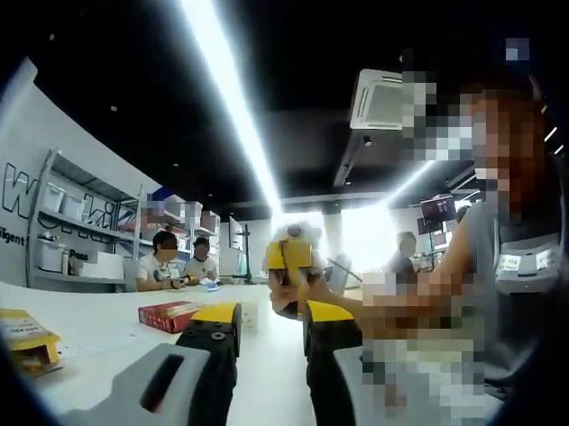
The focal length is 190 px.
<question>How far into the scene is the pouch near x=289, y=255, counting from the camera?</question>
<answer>~0.19 m</answer>
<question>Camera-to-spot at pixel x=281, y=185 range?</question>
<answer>~4.32 m</answer>
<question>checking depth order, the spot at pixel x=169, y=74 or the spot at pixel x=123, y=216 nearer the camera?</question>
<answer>the spot at pixel x=169, y=74</answer>
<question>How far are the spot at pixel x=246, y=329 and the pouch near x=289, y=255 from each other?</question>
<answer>~0.41 m</answer>
